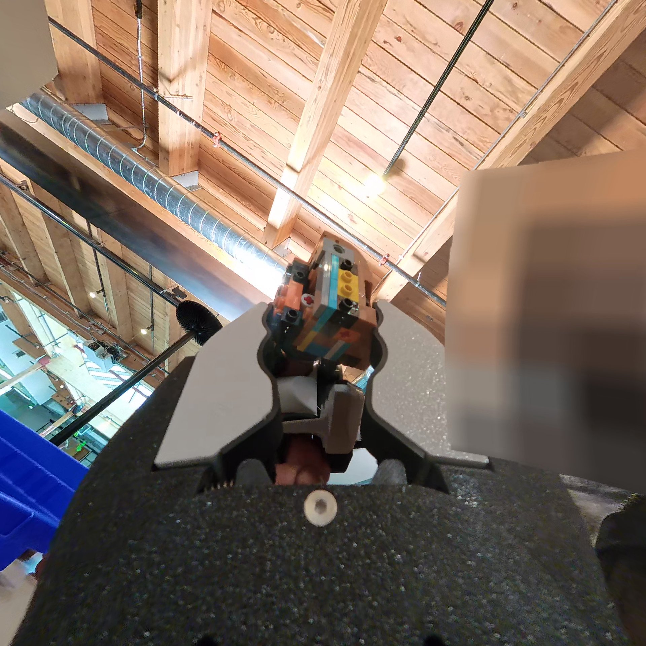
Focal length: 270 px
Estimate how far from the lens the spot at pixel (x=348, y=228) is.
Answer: 103.5 in
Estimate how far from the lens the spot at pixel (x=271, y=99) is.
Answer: 89.1 in
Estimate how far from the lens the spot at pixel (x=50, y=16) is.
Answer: 89.6 in
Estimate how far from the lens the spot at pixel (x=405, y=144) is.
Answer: 77.1 in
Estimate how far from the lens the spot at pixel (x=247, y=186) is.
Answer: 111.0 in
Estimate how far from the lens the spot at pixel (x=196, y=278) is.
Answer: 103.3 in
